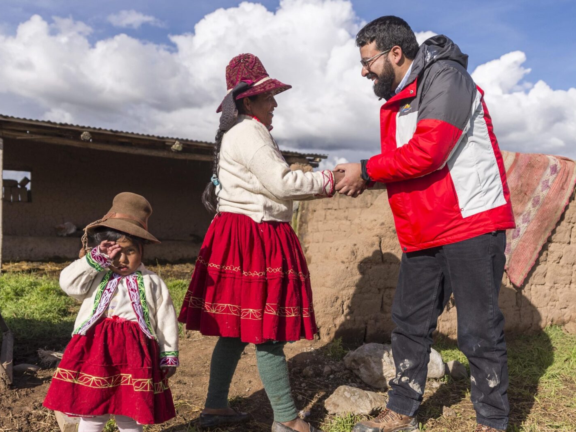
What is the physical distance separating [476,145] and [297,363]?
2198 millimetres

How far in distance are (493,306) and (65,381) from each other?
1977mm

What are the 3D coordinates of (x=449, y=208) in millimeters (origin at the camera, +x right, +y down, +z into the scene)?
(782, -37, 2556)

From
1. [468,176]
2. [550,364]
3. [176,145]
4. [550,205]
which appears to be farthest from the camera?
[176,145]

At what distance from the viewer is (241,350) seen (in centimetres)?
275

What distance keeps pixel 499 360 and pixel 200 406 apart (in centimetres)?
177

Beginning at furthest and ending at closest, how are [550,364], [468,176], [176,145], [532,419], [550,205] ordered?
[176,145] → [550,205] → [550,364] → [532,419] → [468,176]

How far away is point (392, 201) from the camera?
9.13 feet

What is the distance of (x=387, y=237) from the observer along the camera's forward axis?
452cm

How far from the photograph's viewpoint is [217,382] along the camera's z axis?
9.02 ft

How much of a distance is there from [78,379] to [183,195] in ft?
36.5

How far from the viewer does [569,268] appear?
538 cm

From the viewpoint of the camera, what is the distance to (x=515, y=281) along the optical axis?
194 inches

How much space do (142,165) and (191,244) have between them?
226 centimetres

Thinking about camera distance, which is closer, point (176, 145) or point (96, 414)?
point (96, 414)

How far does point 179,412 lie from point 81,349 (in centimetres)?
115

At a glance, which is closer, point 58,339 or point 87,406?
point 87,406

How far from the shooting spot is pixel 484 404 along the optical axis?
8.68 feet

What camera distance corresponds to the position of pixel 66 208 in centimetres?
1141

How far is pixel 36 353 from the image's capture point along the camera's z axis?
420cm

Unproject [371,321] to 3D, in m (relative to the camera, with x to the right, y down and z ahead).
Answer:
(0.70, 0.88, 4.39)

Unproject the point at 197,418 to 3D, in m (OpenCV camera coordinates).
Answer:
(-0.53, 1.18, 3.01)

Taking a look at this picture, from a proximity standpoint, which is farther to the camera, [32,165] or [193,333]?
[32,165]
